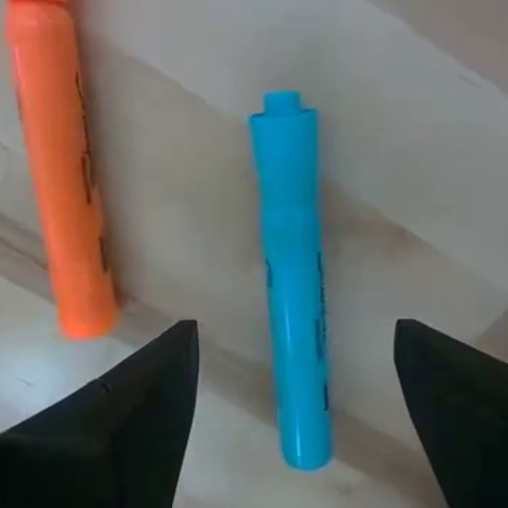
- Sweeping upward from the bottom border of the picture, would the orange marker at (40, 20) be reached after the blue marker at (284, 126)? Format: JSON
- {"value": "yes"}
- Would the right arm have the shorter reach to the orange marker at (40, 20), if arms stood at the photo's left and right edges? Format: JSON
- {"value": "no"}
- To get the orange marker at (40, 20) sliding away from the blue marker at (284, 126), which side of it do I hit, left or right, camera view? Format: JSON
- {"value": "right"}
